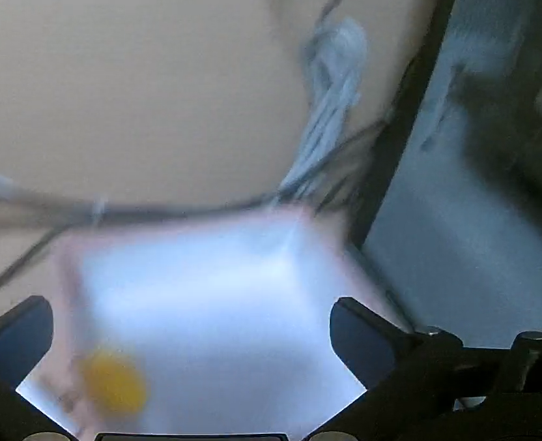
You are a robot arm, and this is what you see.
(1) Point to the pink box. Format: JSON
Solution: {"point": [221, 276]}
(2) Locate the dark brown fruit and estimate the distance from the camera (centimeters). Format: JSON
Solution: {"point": null, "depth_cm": null}
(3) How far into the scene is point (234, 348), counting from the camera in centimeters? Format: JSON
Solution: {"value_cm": 34.2}
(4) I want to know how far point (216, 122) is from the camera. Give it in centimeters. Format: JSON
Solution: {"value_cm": 38.9}
